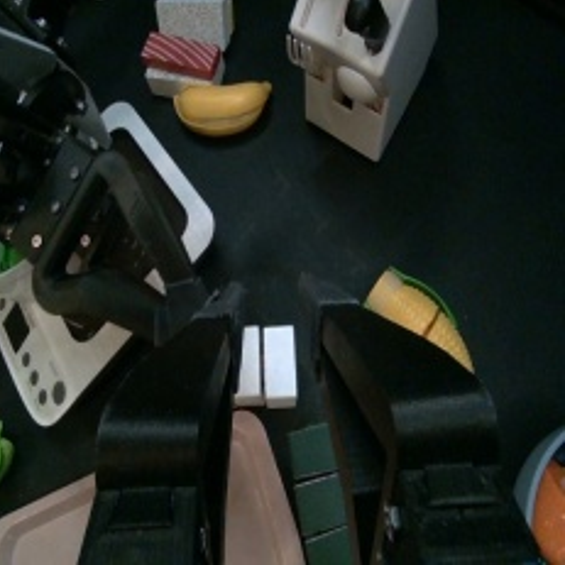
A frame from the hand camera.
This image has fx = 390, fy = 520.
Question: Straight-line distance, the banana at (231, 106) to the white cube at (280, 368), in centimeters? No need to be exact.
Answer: approximately 18 centimeters

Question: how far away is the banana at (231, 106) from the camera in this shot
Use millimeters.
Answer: approximately 333 millimeters

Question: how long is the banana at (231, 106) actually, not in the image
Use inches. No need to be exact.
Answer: approximately 3 inches

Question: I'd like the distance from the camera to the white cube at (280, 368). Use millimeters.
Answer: approximately 243 millimeters

